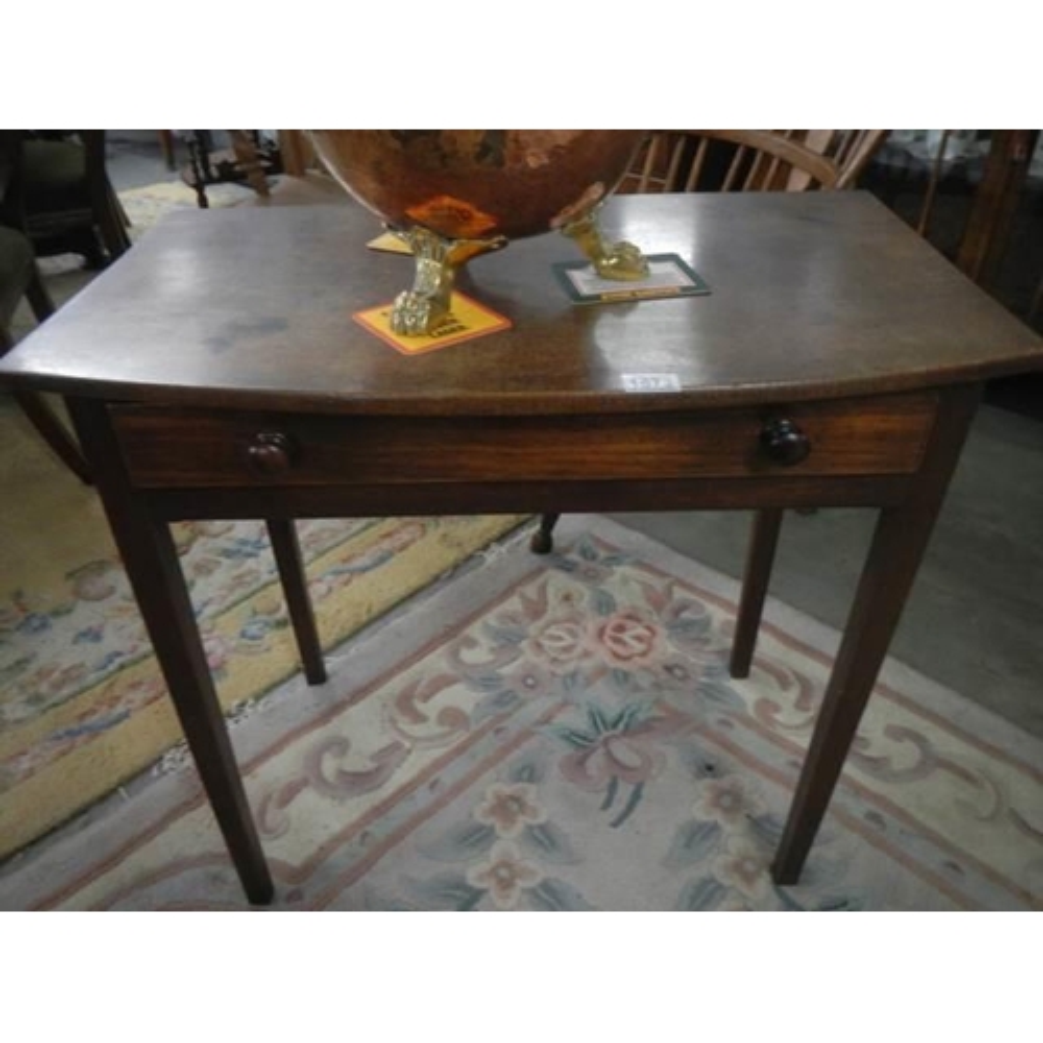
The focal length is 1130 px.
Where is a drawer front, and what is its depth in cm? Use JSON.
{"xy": [518, 445], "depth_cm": 98.0}
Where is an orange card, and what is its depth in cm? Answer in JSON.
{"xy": [445, 334], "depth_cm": 101.4}
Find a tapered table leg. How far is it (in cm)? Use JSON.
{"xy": [176, 647], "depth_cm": 110.9}
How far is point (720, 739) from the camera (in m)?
1.528
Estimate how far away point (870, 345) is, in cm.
98.5
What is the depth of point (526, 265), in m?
1.136
